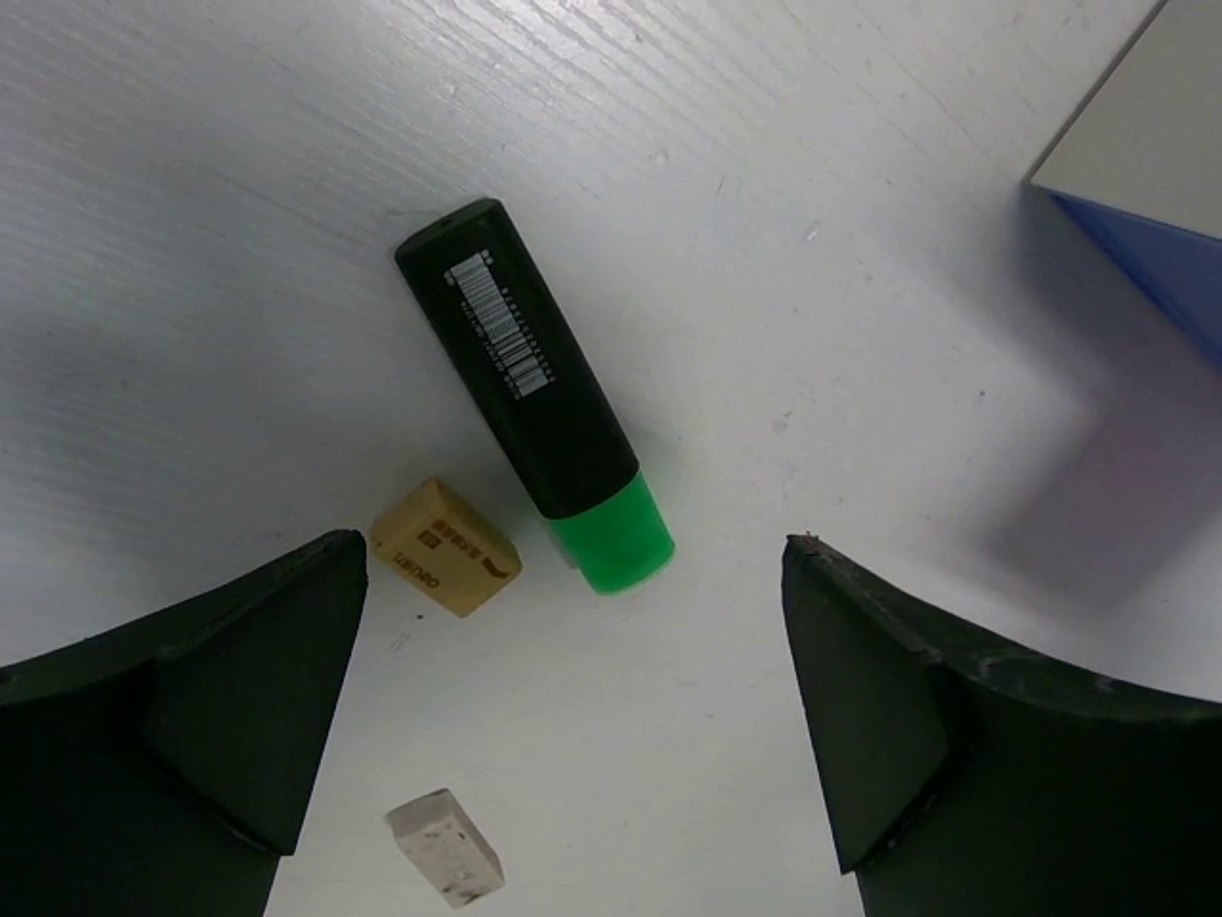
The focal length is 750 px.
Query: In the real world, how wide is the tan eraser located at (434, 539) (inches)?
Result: 0.9 in
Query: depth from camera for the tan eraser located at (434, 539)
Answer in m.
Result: 0.179 m
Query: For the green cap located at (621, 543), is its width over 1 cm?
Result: yes
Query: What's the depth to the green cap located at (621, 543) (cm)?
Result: 19.3 cm
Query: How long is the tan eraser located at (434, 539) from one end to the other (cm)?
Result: 3.4 cm
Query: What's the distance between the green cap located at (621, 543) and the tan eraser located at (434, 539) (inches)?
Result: 1.9 in
